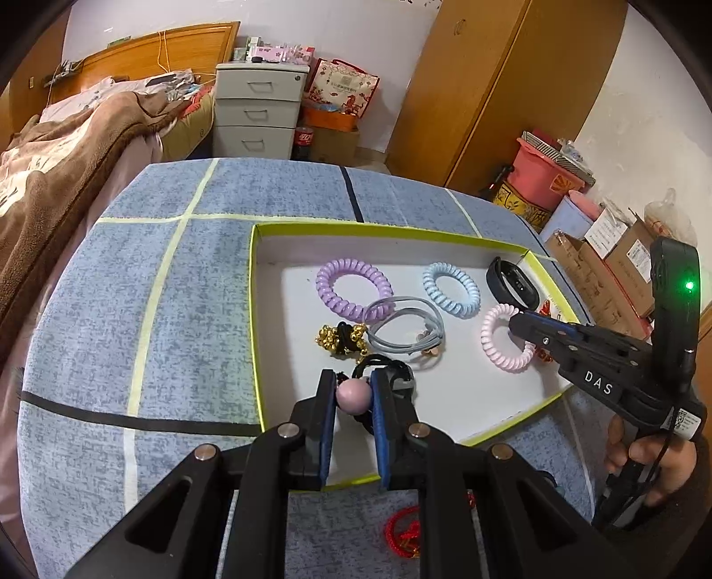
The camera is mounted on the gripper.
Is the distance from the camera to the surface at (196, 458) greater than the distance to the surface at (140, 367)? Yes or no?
no
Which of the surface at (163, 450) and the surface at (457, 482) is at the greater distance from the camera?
The more distant is the surface at (163, 450).
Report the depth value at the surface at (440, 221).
About 28.6 centimeters.
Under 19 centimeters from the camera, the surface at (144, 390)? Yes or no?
yes
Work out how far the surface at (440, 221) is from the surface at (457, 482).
My estimate is 28.0 centimeters.
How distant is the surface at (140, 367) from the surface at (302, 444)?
Roughly 10.9 centimeters in a straight line.
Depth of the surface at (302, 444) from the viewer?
It's 7.4 centimeters away.
